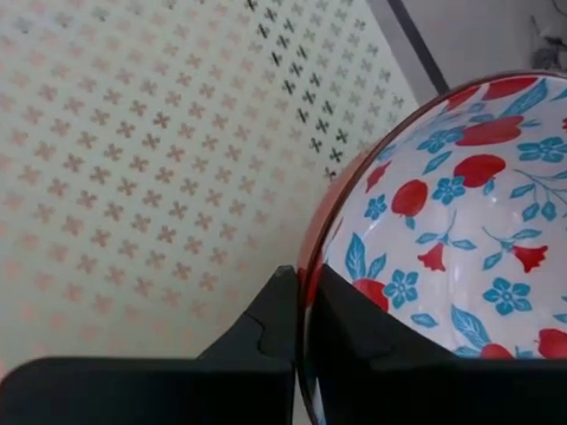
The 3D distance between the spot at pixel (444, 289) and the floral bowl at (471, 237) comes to 2 cm.
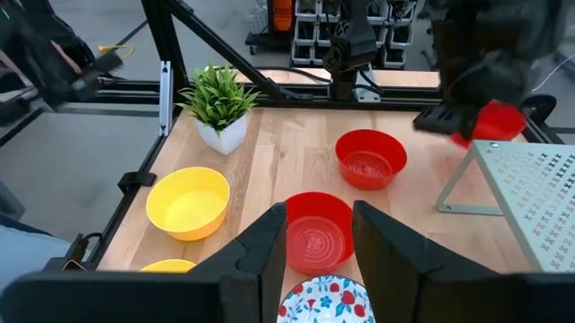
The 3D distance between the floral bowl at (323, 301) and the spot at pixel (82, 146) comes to 199 cm.
